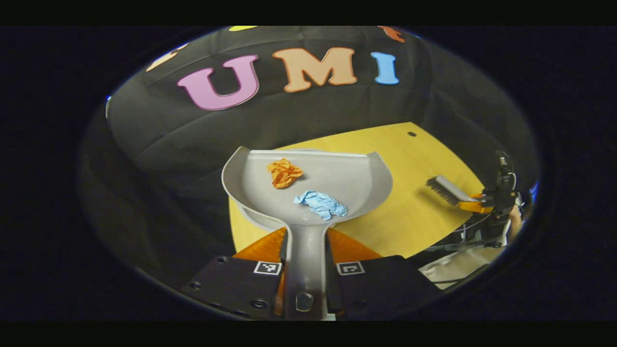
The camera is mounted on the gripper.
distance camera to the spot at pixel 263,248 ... 9.5 centimeters
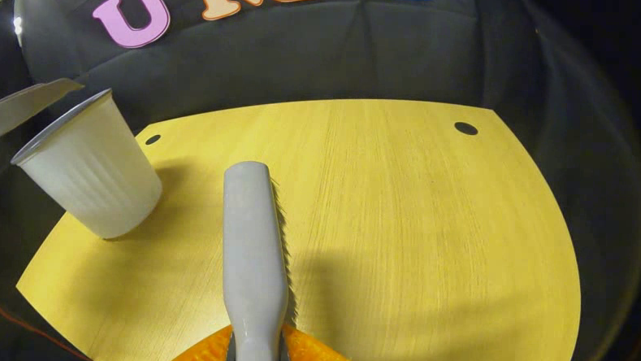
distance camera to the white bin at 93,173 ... 26.4 centimeters
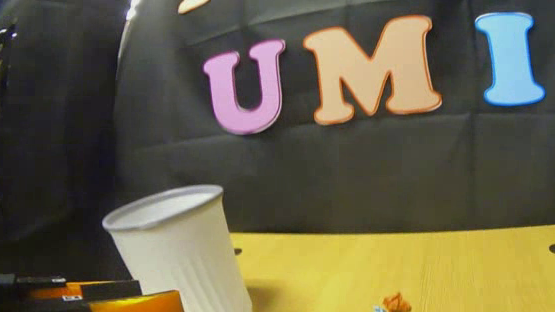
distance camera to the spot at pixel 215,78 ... 101.9 centimeters
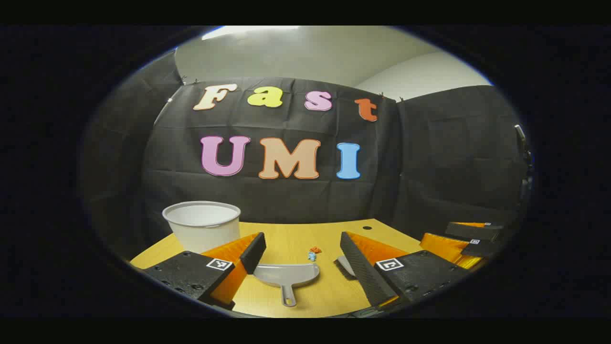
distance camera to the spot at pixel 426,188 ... 62.6 centimeters
